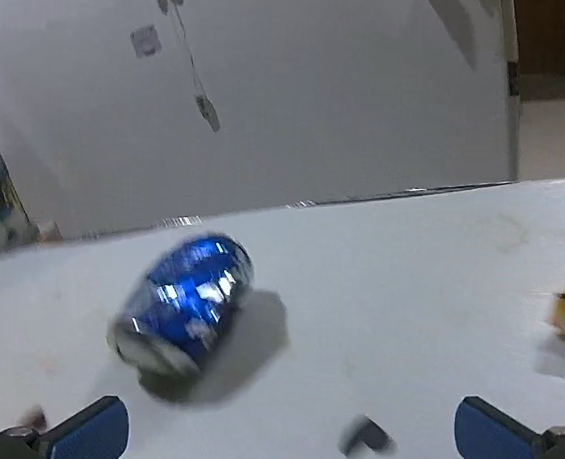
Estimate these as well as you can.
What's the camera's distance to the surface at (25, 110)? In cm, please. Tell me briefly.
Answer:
The camera sees the surface at (25, 110) at a depth of 102.5 cm.
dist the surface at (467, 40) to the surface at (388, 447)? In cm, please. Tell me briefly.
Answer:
Taking depth into account, the surface at (467, 40) and the surface at (388, 447) are 79.7 cm apart.
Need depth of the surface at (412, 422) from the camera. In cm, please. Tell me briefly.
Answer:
The surface at (412, 422) sits 25.1 cm from the camera.
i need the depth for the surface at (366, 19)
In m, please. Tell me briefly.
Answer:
Relative to the camera, the surface at (366, 19) sits at a depth of 0.839 m.
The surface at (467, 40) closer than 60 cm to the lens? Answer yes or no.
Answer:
No.
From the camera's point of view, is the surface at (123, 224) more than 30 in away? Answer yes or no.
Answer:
Yes.
